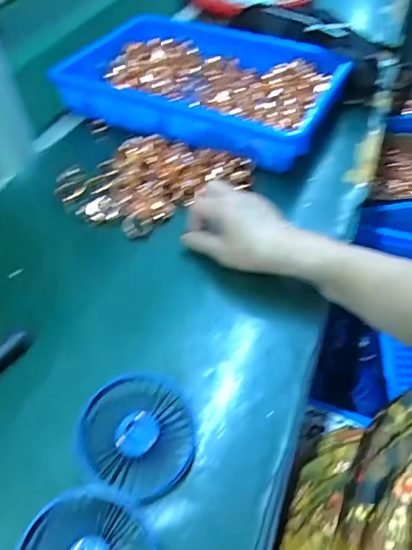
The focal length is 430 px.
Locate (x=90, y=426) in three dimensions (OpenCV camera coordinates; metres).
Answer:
(-0.087, 0.113, 0.320)

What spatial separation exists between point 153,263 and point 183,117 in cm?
18.6

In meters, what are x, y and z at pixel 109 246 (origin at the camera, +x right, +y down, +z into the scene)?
(-0.103, -0.030, 0.456)

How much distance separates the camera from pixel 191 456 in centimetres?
32.4

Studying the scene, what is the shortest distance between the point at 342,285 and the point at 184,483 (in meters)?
0.21

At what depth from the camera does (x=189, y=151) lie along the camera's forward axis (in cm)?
53.5

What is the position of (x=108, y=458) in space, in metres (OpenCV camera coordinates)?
(-0.071, 0.132, 0.308)

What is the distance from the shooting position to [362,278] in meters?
0.37

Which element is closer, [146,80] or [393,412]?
[393,412]

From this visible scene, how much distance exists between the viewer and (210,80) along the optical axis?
25.11 inches

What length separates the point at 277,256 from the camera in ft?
1.27

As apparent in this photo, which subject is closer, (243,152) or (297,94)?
(243,152)

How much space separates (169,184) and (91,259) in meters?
0.12

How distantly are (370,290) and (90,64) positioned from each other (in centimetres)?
53.6

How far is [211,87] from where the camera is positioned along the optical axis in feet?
2.02

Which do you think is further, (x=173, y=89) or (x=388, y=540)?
(x=173, y=89)

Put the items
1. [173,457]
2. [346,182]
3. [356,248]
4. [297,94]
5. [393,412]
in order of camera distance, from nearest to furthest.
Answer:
[393,412], [173,457], [356,248], [346,182], [297,94]

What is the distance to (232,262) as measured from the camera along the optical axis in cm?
40.3

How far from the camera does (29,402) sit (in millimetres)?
350

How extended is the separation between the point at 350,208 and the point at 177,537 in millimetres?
372

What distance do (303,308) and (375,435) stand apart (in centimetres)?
16.4

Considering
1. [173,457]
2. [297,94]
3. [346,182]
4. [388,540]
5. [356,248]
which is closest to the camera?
[388,540]

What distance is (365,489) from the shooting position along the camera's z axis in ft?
0.78
